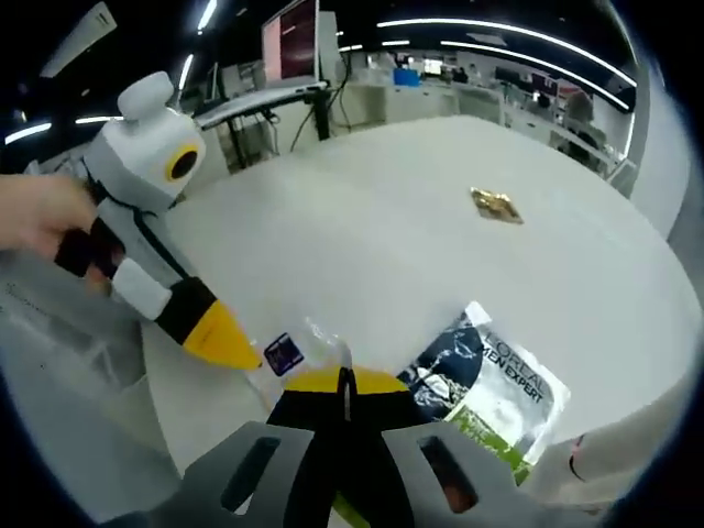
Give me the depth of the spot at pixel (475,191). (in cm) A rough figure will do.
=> 28 centimetres
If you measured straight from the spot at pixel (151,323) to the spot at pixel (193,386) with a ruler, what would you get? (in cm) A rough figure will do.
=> 10 centimetres
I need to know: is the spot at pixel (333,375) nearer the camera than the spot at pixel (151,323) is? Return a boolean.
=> True
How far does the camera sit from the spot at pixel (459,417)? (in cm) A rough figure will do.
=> 10 centimetres
